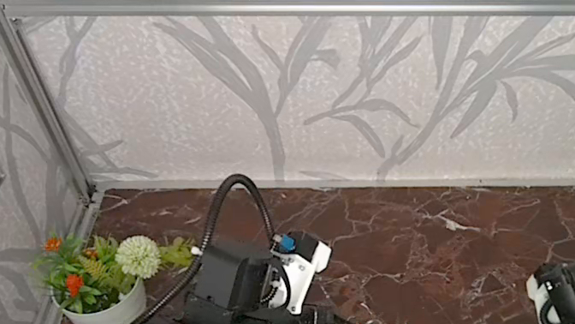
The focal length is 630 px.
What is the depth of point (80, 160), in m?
1.216
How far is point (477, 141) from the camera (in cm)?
121.7
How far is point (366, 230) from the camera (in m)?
1.176
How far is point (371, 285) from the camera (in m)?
1.096
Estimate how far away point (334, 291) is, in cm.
108.5
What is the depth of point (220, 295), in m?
0.596
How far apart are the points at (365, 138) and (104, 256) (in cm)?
52.5
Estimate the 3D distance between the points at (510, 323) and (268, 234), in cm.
51.2
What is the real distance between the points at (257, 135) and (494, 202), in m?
0.476
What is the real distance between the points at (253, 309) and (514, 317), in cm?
56.5
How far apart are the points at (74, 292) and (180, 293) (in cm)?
37.6
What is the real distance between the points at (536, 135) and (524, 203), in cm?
13.3
